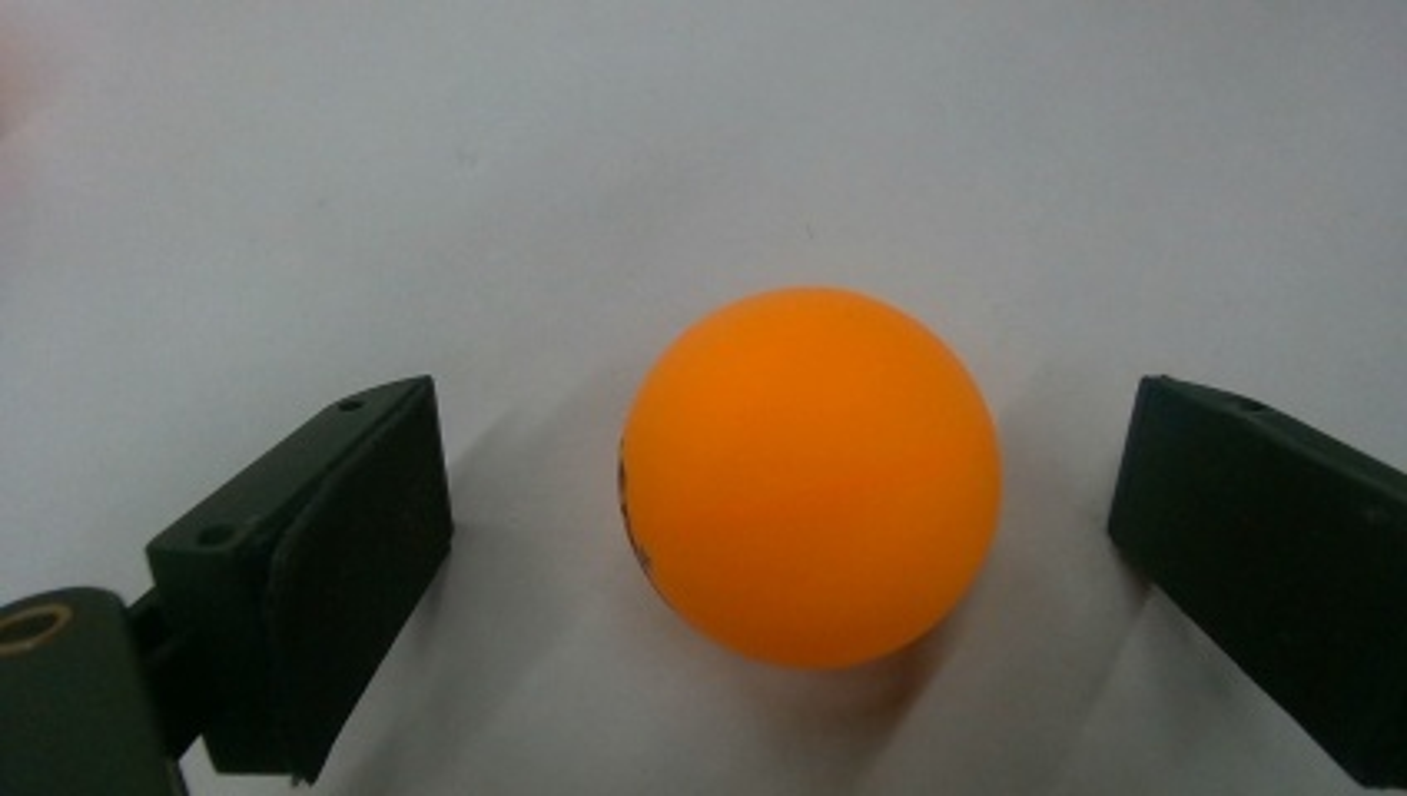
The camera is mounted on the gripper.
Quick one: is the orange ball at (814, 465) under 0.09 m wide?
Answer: yes
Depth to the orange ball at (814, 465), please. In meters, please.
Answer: 0.063 m
